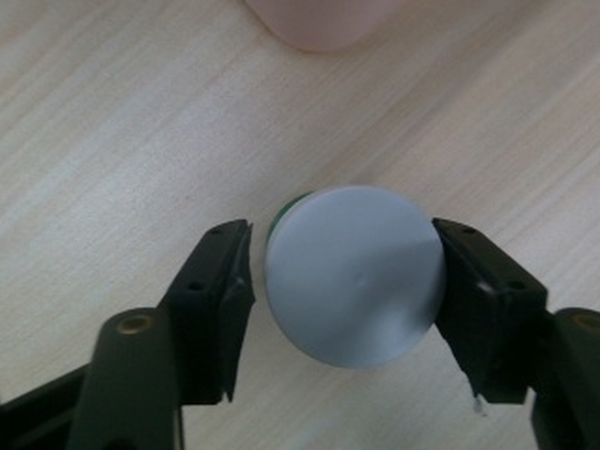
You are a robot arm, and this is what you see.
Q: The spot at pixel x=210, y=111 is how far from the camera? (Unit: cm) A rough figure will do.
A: 14 cm
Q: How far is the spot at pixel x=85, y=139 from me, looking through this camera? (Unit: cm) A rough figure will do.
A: 13 cm
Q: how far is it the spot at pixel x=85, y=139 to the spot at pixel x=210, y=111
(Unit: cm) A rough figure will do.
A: 4 cm
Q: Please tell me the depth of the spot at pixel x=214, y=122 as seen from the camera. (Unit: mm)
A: 135 mm
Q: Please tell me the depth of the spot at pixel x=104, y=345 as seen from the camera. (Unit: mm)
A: 63 mm
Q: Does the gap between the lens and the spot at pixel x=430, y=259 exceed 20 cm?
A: nope
